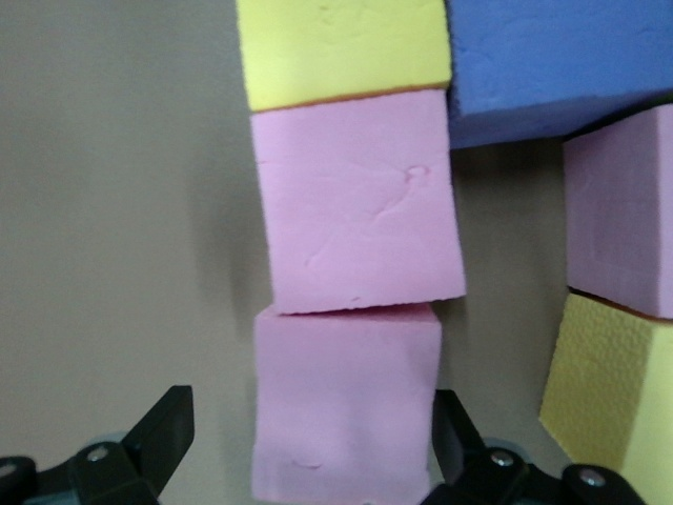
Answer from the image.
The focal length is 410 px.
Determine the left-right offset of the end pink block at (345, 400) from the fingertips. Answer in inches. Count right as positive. 0.5
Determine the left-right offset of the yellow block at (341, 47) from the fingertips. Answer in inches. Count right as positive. 0.4
